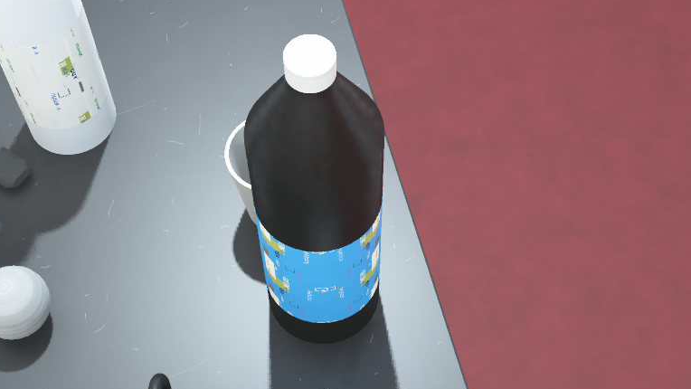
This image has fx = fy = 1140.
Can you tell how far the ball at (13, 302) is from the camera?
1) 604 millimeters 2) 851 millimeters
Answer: 2
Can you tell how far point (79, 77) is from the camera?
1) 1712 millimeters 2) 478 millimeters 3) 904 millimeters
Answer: 3
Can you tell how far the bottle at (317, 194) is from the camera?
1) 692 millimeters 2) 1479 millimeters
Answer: 1
